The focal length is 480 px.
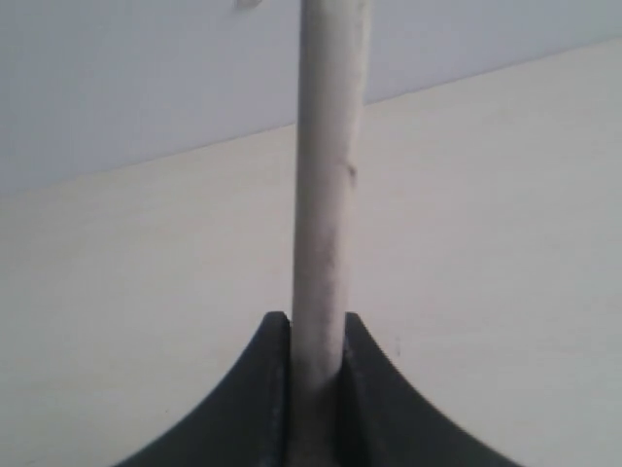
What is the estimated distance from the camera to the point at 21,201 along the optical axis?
0.579m

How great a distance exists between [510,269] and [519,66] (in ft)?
0.833

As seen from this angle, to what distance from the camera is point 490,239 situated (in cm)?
29.4

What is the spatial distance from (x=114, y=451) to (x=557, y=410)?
8.80 inches

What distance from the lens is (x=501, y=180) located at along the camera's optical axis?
333 millimetres

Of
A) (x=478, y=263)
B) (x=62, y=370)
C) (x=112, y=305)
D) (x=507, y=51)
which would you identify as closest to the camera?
(x=478, y=263)

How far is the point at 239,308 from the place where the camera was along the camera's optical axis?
0.318m

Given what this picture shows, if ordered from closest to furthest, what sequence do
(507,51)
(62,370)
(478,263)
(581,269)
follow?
(581,269) < (478,263) < (62,370) < (507,51)

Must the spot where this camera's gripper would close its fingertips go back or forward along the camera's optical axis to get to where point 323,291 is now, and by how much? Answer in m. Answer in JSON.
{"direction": "back", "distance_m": 0.036}

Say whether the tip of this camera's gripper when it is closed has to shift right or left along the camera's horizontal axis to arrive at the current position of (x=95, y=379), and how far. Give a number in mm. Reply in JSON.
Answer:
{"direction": "left", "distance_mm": 136}

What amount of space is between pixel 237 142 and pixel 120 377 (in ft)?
0.926

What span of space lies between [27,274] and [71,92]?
0.654 ft

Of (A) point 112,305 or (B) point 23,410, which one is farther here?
(A) point 112,305

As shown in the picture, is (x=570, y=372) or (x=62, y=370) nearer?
(x=570, y=372)

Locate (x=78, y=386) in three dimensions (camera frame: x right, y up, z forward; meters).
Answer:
(-0.148, -0.110, 0.309)

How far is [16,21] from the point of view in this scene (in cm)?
47.3

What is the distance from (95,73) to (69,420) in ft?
1.147

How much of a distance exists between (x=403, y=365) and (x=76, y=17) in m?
0.438

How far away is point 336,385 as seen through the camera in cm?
9.4

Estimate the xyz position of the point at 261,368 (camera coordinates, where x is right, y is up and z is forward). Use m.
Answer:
(-0.009, -0.028, 0.088)

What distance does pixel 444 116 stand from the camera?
1.383 feet

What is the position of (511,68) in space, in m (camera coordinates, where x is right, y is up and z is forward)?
(0.187, 0.136, 0.448)

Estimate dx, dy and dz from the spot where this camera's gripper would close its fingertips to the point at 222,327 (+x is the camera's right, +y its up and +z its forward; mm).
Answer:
(-56, -40, 189)

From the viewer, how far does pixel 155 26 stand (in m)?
0.461

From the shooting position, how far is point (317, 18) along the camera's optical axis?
69 mm

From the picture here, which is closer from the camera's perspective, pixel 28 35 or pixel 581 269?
pixel 581 269

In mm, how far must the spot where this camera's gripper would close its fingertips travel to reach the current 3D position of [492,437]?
134
